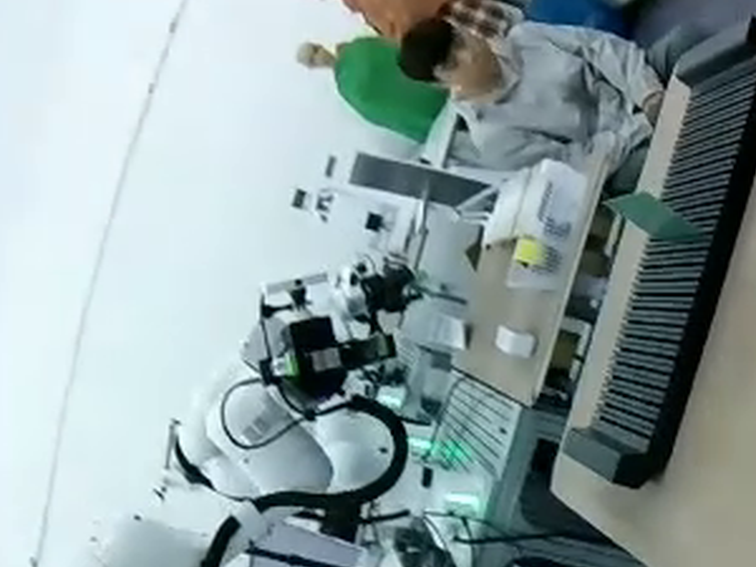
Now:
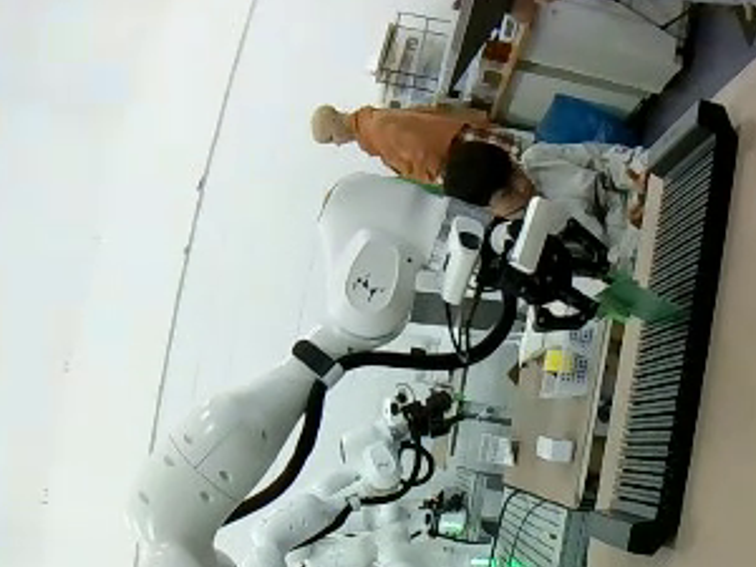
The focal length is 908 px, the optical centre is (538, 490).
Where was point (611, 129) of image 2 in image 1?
[601, 17]
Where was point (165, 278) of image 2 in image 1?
[125, 120]
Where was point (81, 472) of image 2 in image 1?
[20, 312]
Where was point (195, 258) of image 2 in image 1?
[158, 102]
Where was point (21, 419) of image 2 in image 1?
out of view
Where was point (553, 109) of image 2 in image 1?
out of view
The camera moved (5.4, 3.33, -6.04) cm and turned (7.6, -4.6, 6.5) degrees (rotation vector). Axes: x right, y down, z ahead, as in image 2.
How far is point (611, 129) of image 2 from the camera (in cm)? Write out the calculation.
In image 1: (601, 17)
Lens distortion: too large to triangulate
Depth ~ 526.3 cm
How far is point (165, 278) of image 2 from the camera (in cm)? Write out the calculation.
In image 1: (125, 120)
Lens distortion: too large to triangulate
Depth ~ 517.4 cm
